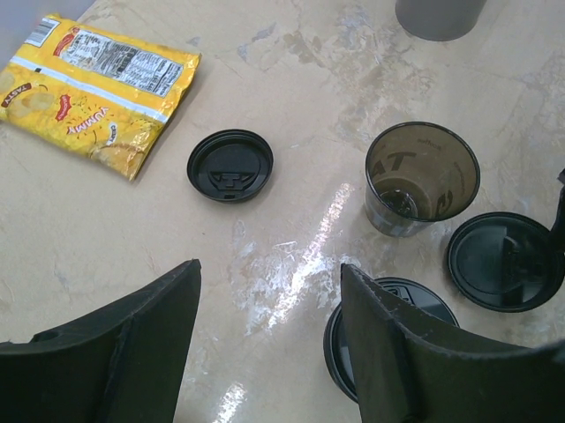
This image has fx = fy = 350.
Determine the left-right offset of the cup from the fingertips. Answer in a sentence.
It's 13.9 centimeters to the right.
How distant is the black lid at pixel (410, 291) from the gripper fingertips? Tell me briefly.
Estimated at 12.0 centimeters.
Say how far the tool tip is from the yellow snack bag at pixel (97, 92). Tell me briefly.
37.4 centimeters in a straight line.
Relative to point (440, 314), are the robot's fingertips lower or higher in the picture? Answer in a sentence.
The robot's fingertips are higher in the picture.
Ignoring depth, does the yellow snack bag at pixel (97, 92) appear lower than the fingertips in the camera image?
No.
